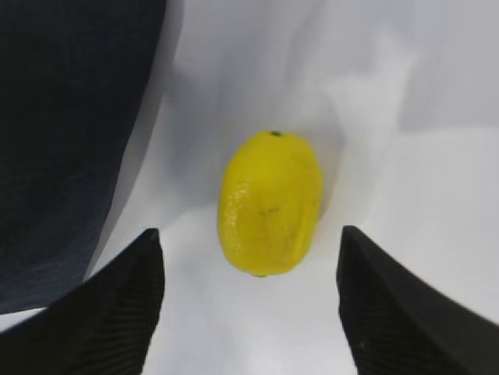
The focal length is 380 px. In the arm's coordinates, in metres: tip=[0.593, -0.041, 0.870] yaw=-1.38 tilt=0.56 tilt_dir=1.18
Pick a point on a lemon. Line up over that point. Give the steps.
Lemon: pixel (269, 205)
Where the gripper would land: (306, 214)
Offset right in the image ≈ -0.013 m
Offset up in the image ≈ 0.005 m
Image right, in the arm's axes = (cos(yaw), sin(yaw)) = (cos(-1.38), sin(-1.38)) = (0.190, -0.982)
Image up, in the arm's axes = (-sin(yaw), cos(yaw)) = (0.982, 0.190)
Move = offset right × image right + offset up × image up = -0.013 × (0.190, -0.982) + 0.005 × (0.982, 0.190) = (0.002, 0.014) m
Target = tip + move = (0.593, -0.041) + (0.002, 0.014) = (0.595, -0.027) m
Length of the move = √(0.002² + 0.014²) = 0.014 m
Lined up before moving (within 0.02 m)? 0.014 < 0.02, so yes
